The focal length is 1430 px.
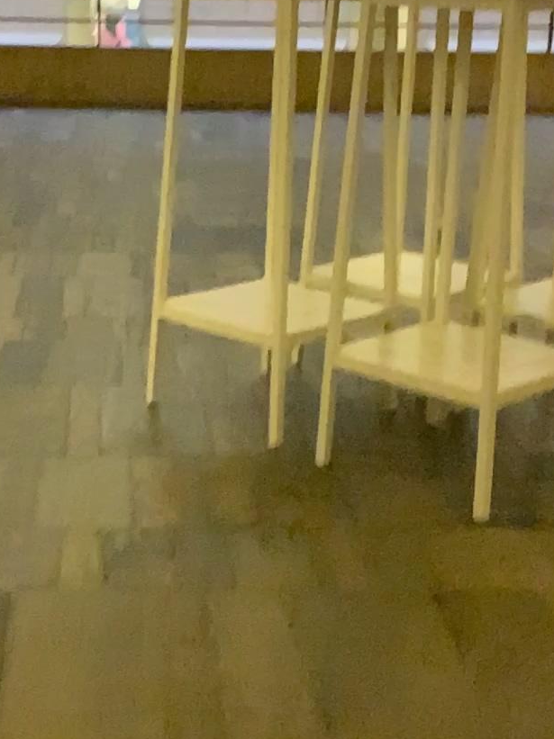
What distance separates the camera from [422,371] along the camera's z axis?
354cm

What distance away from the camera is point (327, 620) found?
2.62 m

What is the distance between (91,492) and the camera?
3156 millimetres

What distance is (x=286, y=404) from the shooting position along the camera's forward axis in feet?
12.5

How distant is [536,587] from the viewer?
2799 millimetres

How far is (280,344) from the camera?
3.74m

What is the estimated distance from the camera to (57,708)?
2283 mm

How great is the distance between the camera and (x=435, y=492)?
3.27m
